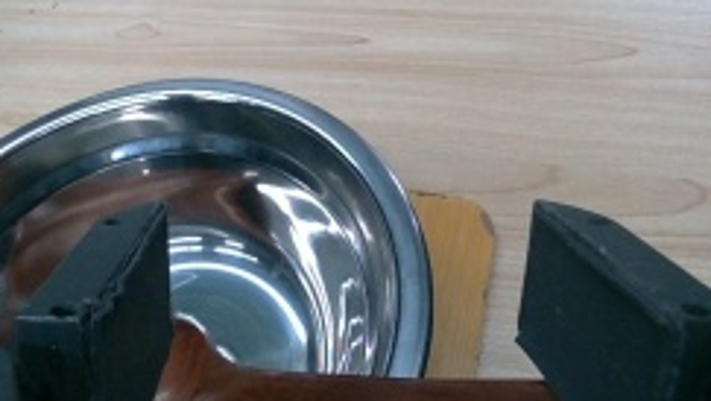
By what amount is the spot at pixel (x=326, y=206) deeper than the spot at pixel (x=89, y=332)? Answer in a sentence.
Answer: The spot at pixel (x=326, y=206) sits deeper in the scene than the spot at pixel (x=89, y=332), by 10.0 centimetres.
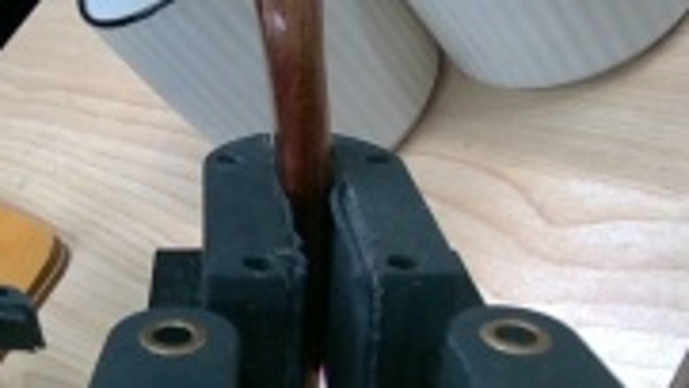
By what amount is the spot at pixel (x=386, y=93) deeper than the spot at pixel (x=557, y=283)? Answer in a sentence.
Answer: The spot at pixel (x=386, y=93) sits deeper in the scene than the spot at pixel (x=557, y=283), by 4.2 centimetres.
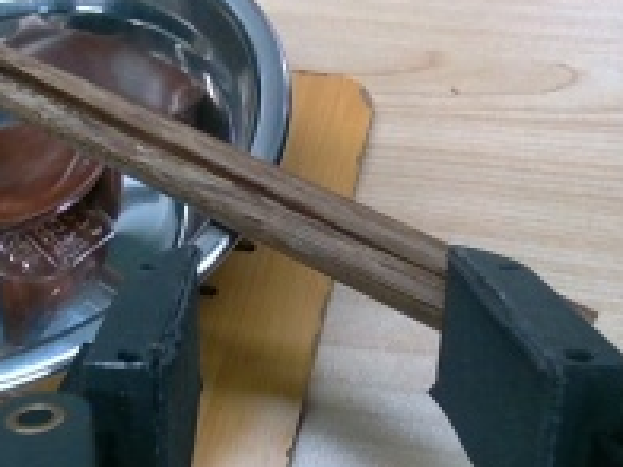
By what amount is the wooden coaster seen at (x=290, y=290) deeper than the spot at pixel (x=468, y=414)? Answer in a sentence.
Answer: The wooden coaster seen at (x=290, y=290) sits deeper in the scene than the spot at pixel (x=468, y=414), by 8.3 centimetres.
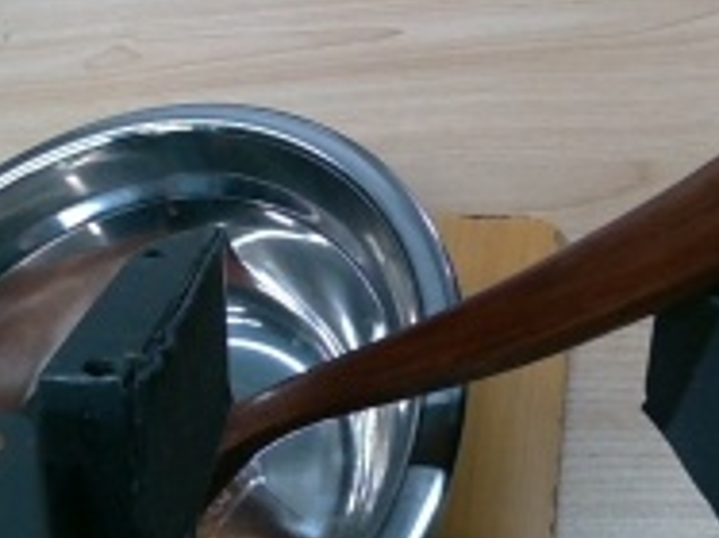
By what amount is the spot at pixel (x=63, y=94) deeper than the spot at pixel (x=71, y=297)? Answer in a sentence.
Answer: The spot at pixel (x=63, y=94) sits deeper in the scene than the spot at pixel (x=71, y=297), by 9.0 centimetres.
